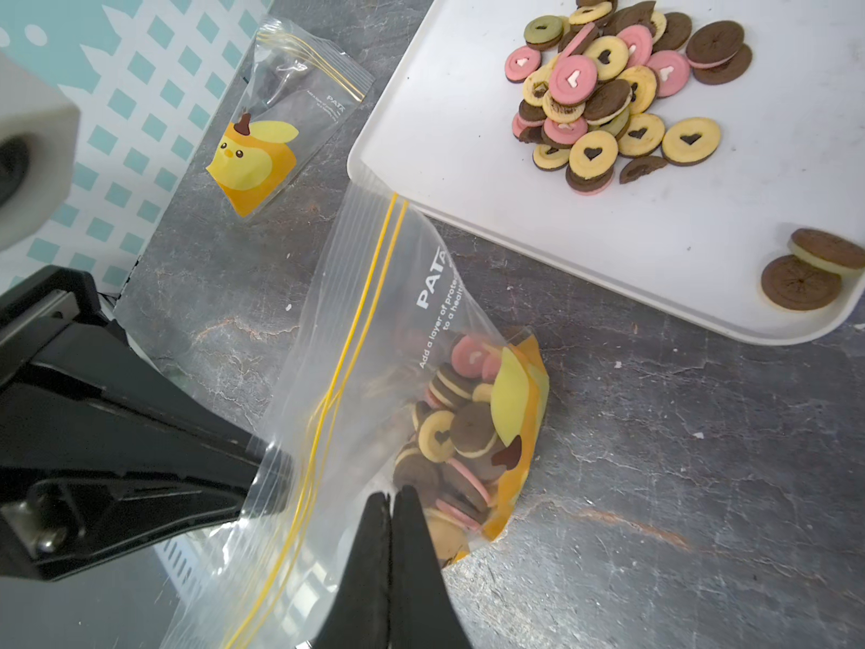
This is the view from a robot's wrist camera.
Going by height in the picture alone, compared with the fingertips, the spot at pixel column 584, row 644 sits lower.
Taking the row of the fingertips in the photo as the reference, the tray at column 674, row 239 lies above it.
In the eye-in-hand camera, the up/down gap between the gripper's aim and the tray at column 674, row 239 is 2.1 centimeters up.
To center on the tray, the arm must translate right.
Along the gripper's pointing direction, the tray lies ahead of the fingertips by 17.6 centimeters.
